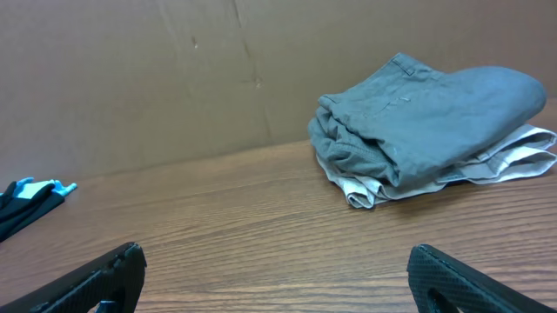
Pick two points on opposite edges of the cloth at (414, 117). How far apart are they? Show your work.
Physical size ≈ 28.2 cm
Opposite edges: (331, 164), (504, 68)
Size in the image = √((504 − 331)² + (164 − 68)²) = 198 px
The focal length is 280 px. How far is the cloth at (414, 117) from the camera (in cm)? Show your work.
Distance from the camera = focal length × physical size ÷ size in the image = 280 × 28.2 ÷ 198 = 39.9 cm
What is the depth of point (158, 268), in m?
0.374
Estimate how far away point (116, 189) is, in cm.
63.8
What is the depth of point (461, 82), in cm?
42.5
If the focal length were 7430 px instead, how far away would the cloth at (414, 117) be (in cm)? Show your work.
Distance from the camera = focal length × physical size ÷ size in the image = 7430 × 28.2 ÷ 198 = 1058.2 cm
